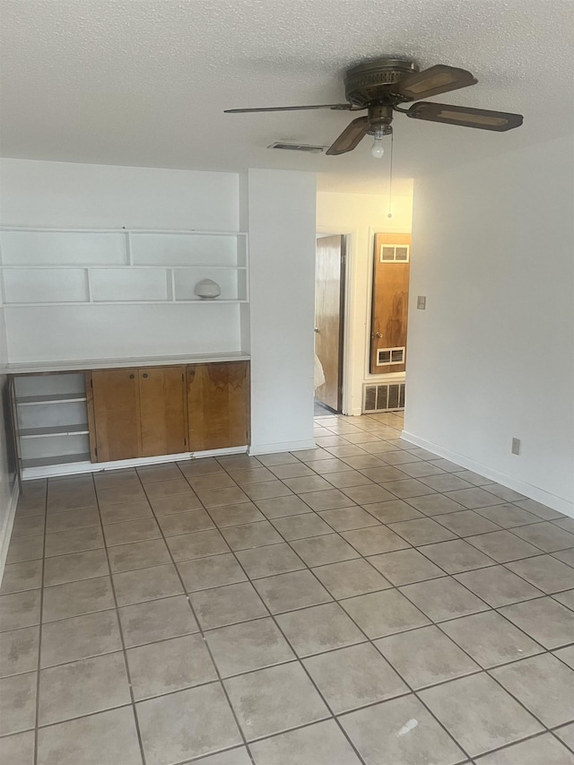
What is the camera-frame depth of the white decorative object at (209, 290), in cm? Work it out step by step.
Opposite edges: (194, 289), (220, 289)
Actual size parallel to the image plane ≈ 22.5 cm
Size in pixels = 220 - 194 = 26 px
Focal length ≈ 550 px
Distance = focal length * actual size / size in pixels = 550 * 22.5 / 26 = 476.0 cm
